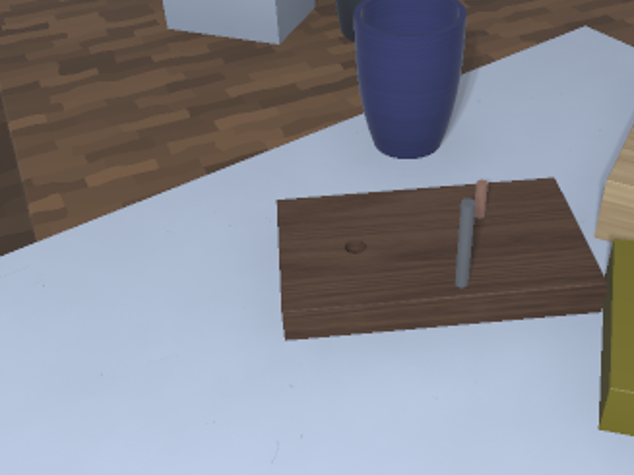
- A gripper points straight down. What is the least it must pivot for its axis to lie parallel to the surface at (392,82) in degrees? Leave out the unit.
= 3
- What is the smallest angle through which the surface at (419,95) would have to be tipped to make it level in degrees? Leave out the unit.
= 85
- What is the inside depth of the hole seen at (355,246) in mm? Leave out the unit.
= 7
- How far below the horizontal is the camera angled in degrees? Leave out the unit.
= 39
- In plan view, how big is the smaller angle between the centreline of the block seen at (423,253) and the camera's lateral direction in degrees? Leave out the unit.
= 4
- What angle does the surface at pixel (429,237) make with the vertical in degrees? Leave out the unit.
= 90
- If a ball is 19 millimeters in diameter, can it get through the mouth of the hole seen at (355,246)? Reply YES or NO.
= NO.
